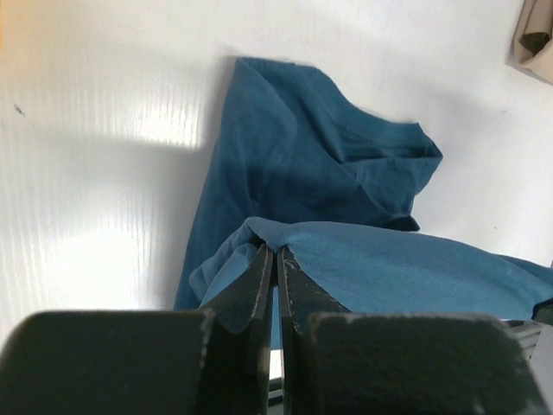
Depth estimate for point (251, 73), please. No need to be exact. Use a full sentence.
Point (251, 73) has a depth from the camera of 0.27 m.
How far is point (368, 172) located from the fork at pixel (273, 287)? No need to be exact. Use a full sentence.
I can't find the fork in this picture.
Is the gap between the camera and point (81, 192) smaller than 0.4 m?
Yep
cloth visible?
Yep
